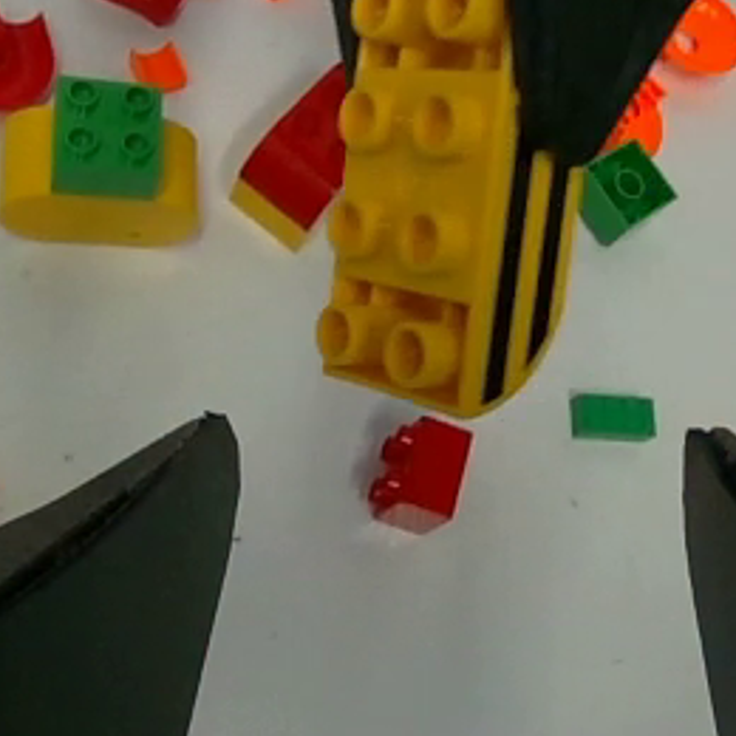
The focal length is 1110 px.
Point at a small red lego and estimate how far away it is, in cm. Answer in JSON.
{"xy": [426, 451], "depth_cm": 36.9}
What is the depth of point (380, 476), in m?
0.376
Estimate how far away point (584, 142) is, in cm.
15.2
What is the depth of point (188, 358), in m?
0.381
